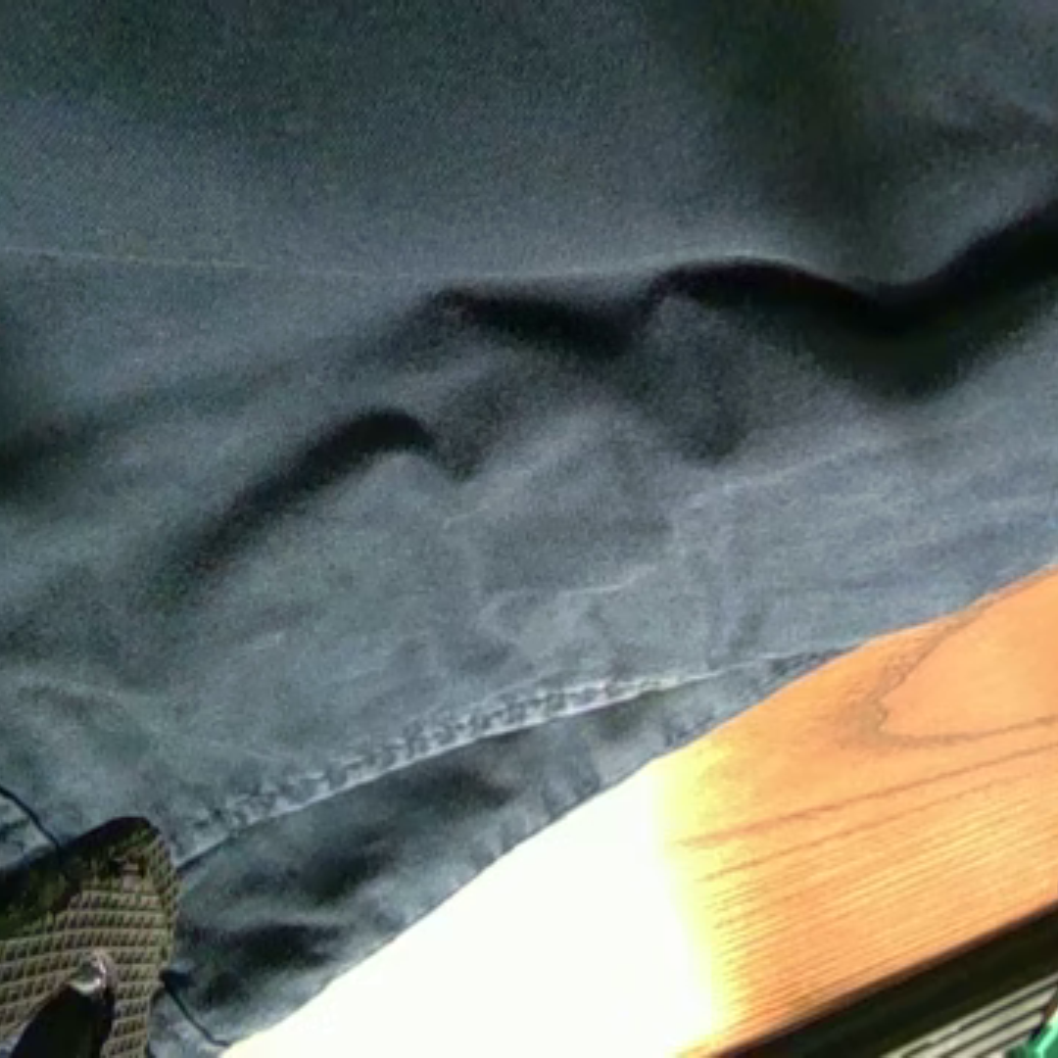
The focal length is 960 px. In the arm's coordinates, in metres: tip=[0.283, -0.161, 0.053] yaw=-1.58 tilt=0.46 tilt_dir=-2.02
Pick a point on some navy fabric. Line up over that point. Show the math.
Navy fabric: at (501, 383)
Where the gripper would land: (452, 534)
Offset right in the image ≈ 0.010 m
Offset up in the image ≈ 0.022 m
Image right, in the arm's axes = (cos(yaw), sin(yaw)) = (cos(-1.58), sin(-1.58)) = (-0.009, -1.000)
Image up, in the arm's axes = (-sin(yaw), cos(yaw)) = (1.000, -0.009)
Move = offset right * image right + offset up * image up = 0.010 * (-0.009, -1.000) + 0.022 * (1.000, -0.009) = (0.022, -0.010) m
New position = tip + move = (0.283, -0.161) + (0.022, -0.010) = (0.305, -0.171) m
Distance to move = sqrt(0.022^2 + (-0.010)^2) = 0.024 m
Lined up to begin with (within 0.02 m)? 0.024 >= 0.02, so no
